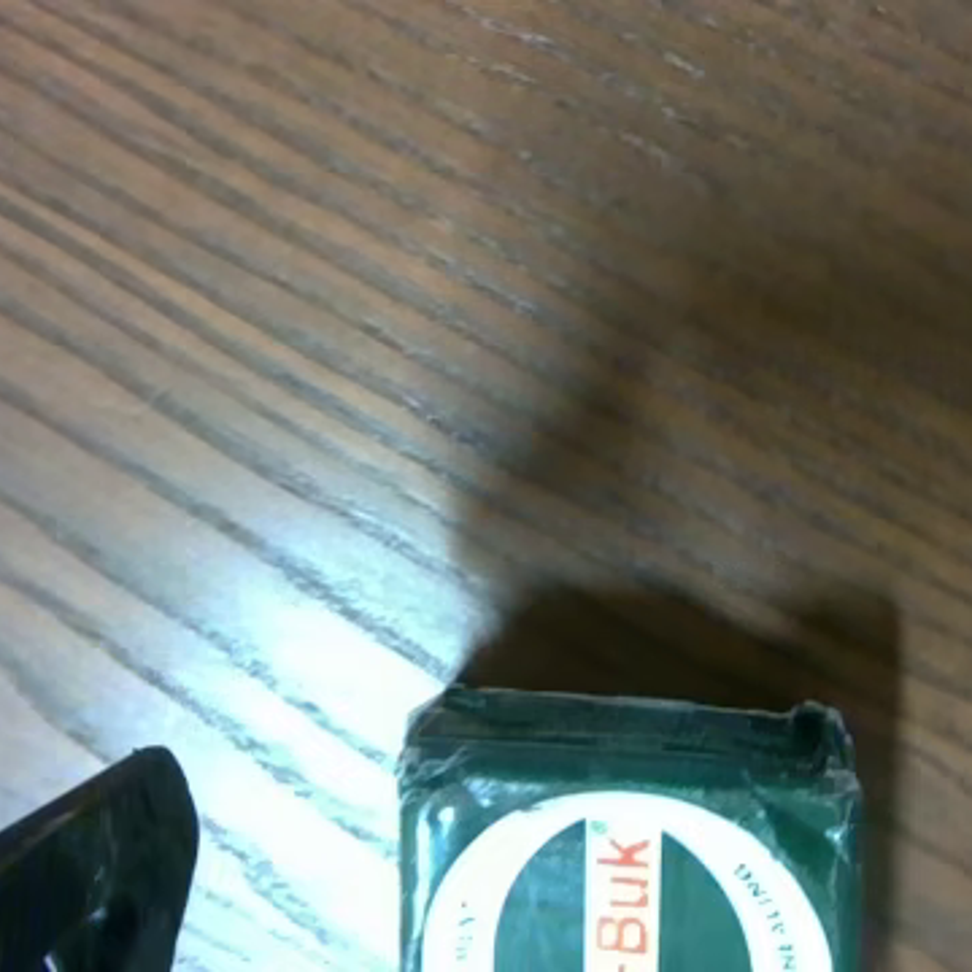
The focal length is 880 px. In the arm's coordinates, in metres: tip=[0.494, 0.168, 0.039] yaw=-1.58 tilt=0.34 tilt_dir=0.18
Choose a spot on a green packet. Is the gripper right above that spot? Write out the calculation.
Green packet: pixel (633, 824)
Going straight down, the gripper lands at: (624, 705)
Gap right in the image ≈ 0.002 m
Gap up in the image ≈ -0.012 m
Image right, in the arm's axes = (cos(yaw), sin(yaw)) = (cos(-1.58), sin(-1.58)) = (-0.009, -1.000)
Image up, in the arm's axes = (-sin(yaw), cos(yaw)) = (1.000, -0.009)
Move = gap right × image right + gap up × image up = 0.002 × (-0.009, -1.000) + (-0.012) × (1.000, -0.009) = (-0.012, -0.002) m
Goal = tip + move = (0.494, 0.168) + (-0.012, -0.002) = (0.482, 0.166) m
Length of the move = √((-0.012)² + (-0.002)²) = 0.012 m
Lined up (within 0.02 m)? 0.012 < 0.02, so yes
